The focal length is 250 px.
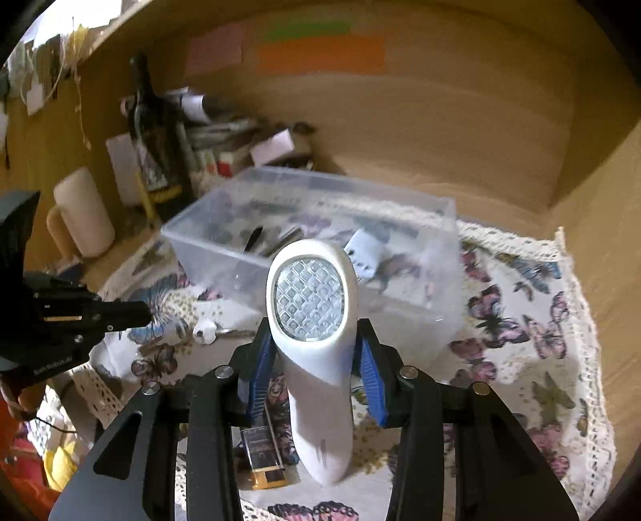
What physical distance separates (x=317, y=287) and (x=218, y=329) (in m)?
0.149

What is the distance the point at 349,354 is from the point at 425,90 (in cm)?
35.5

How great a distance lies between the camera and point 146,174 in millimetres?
288

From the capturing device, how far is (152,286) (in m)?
0.247

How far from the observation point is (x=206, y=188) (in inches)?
14.38

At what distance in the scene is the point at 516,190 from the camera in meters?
0.283

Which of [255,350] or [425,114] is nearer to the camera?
[255,350]

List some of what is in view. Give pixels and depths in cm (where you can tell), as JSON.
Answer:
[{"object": "cream candle", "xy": [79, 213]}, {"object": "wine bottle", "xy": [154, 152], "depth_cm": 27.0}, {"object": "clear plastic box", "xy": [401, 313]}]

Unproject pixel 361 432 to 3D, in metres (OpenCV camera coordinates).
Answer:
(0.033, 0.116, 0.142)

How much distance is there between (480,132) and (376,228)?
223 millimetres

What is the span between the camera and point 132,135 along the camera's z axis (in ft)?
0.821

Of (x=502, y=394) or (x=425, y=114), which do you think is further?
(x=425, y=114)

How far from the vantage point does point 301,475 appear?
11.9 cm

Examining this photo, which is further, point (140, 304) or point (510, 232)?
point (510, 232)

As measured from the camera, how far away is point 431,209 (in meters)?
0.241

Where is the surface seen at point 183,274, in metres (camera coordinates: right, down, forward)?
(-0.153, 0.010, 0.261)

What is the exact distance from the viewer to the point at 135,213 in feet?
1.325

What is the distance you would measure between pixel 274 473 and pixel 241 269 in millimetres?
148
